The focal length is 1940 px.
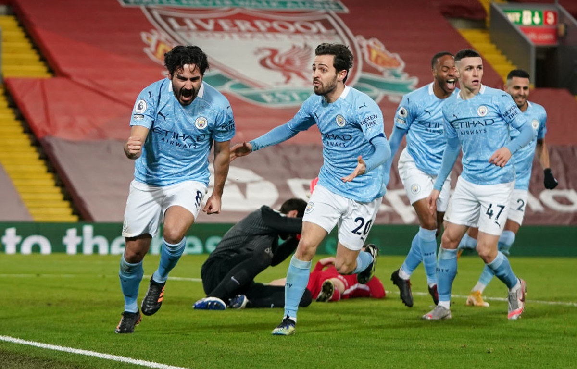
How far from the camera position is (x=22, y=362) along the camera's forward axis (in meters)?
11.8

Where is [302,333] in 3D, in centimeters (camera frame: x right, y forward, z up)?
(11, 1499, -115)

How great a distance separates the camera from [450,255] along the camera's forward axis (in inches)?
683

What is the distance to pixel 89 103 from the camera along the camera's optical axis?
45.4 meters

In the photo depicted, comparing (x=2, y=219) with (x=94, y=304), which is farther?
(x=2, y=219)

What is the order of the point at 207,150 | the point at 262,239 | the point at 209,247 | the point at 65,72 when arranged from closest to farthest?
the point at 207,150
the point at 262,239
the point at 209,247
the point at 65,72

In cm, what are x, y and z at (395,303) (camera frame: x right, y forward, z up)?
(113, 2061, -127)

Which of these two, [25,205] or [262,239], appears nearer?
[262,239]

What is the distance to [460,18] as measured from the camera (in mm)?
59844

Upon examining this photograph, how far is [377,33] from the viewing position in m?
55.0

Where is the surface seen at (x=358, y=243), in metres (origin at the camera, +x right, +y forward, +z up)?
(0.58, 16.03, -0.49)

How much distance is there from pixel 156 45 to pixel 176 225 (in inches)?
1438

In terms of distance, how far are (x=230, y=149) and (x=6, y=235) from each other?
21.4 metres

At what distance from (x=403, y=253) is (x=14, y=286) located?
17.5 metres

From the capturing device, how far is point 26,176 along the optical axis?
4266 cm

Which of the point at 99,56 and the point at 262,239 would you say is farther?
the point at 99,56

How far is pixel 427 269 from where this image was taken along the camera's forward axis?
64.0 feet

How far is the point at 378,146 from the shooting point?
48.6 feet

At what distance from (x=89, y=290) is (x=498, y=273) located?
6894 millimetres

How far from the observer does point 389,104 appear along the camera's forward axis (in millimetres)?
50344

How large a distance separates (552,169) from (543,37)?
12.9 meters

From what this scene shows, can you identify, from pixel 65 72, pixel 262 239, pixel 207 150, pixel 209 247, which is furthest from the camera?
pixel 65 72

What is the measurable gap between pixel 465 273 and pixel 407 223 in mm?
13354
